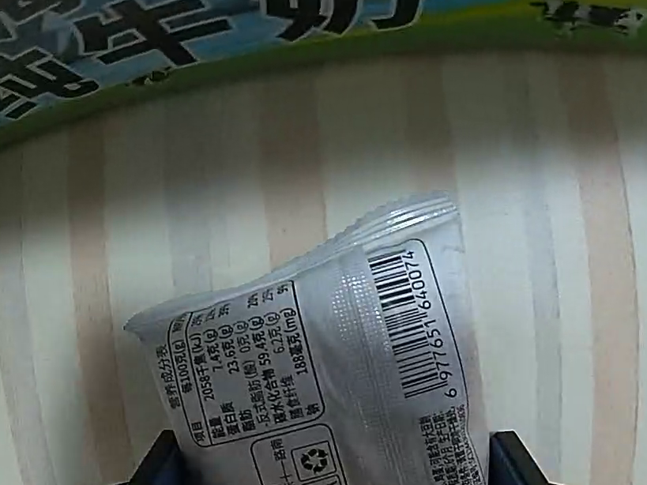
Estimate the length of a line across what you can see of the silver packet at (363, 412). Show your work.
Physical size ≈ 6.8 cm
Edges: (182, 451), (481, 387)
Size in pixels = sqrt((481 - 182)^2 + (451 - 387)^2) = 306 px
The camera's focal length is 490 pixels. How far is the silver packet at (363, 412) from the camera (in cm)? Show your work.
Distance = focal length * physical size / size in pixels = 490 * 6.8 / 306 = 10.9 cm
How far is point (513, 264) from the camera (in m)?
0.121
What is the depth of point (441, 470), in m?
0.105
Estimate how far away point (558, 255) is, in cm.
12.0
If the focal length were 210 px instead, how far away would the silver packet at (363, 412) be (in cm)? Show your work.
Distance = focal length * physical size / size in pixels = 210 * 6.8 / 306 = 4.7 cm
